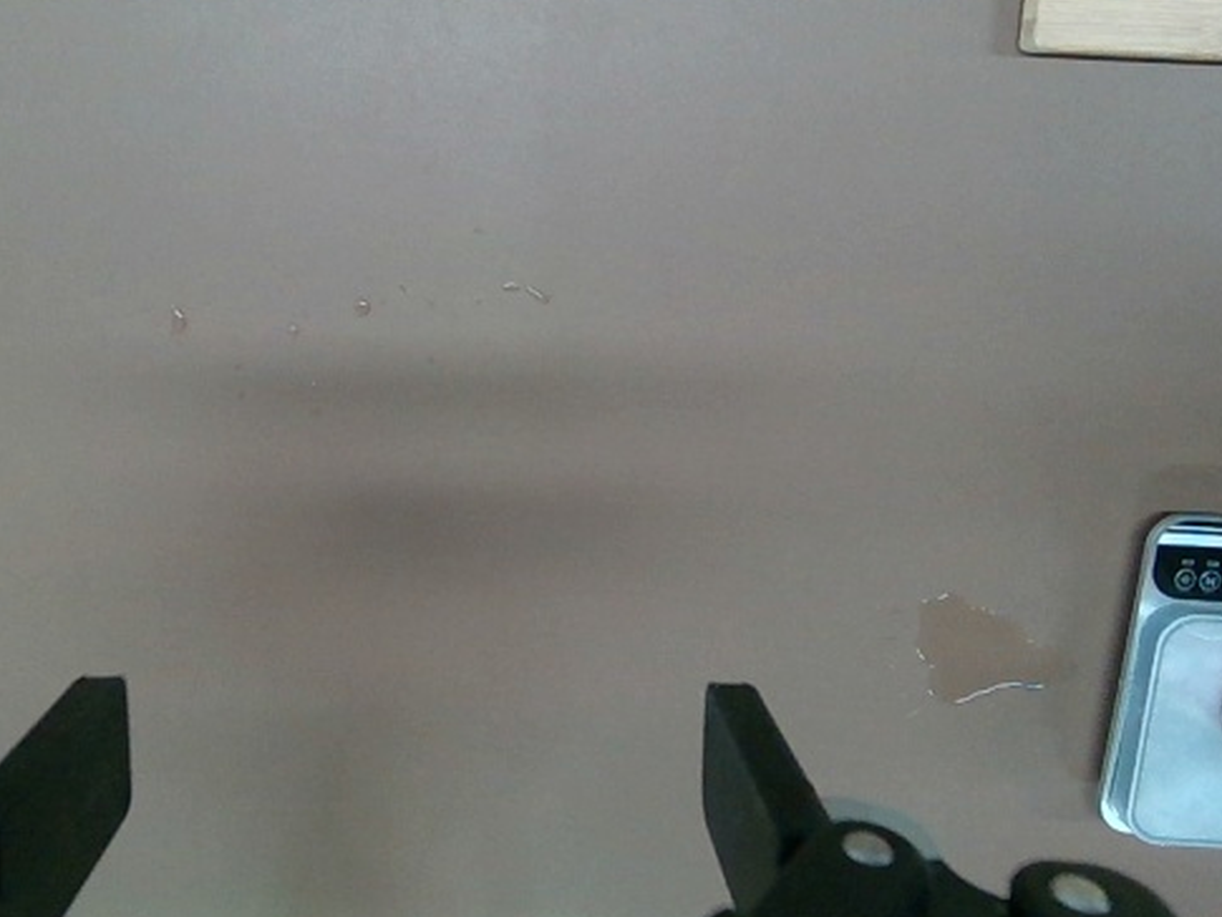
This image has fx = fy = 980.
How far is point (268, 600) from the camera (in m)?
0.576
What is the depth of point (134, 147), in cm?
52.8
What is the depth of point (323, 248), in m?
0.538
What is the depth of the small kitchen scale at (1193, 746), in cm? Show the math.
Real size ≈ 19.8 cm
Opposite edges: (1190, 515), (1190, 845)
Size in the image = 845 − 515 = 330 px
Distance = focal length × real size / size in the image = 980 × 19.8 / 330 = 58.8 cm
